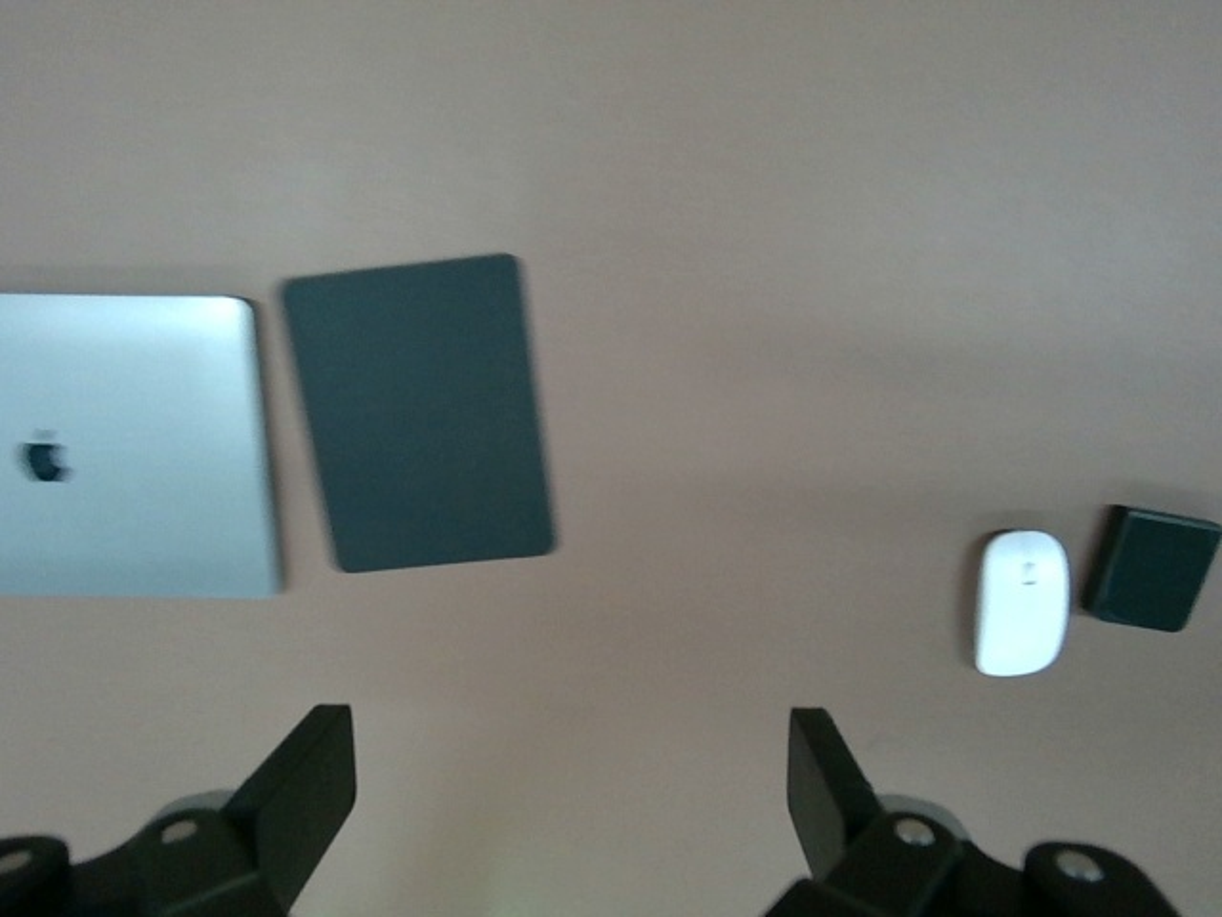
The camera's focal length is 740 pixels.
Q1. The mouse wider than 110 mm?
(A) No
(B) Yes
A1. (A)

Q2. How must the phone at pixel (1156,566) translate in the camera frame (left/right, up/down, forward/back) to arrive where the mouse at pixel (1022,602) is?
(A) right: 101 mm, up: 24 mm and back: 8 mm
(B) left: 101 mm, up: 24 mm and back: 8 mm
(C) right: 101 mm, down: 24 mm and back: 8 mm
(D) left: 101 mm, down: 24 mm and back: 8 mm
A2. (D)

